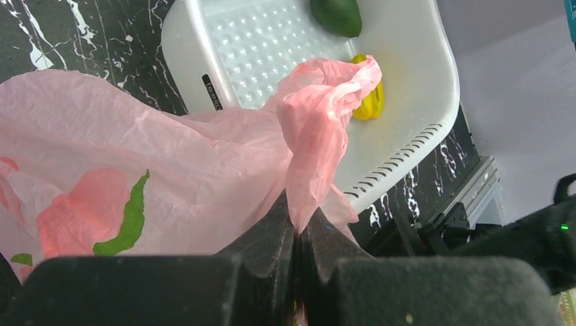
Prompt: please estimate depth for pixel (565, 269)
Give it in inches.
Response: 7.8in

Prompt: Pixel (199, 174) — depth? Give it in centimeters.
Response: 18.7cm

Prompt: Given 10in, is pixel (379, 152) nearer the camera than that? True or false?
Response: false

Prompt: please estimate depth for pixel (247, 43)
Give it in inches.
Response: 17.0in

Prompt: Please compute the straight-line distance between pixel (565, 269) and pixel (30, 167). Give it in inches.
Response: 13.3in

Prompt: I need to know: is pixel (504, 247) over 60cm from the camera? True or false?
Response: false

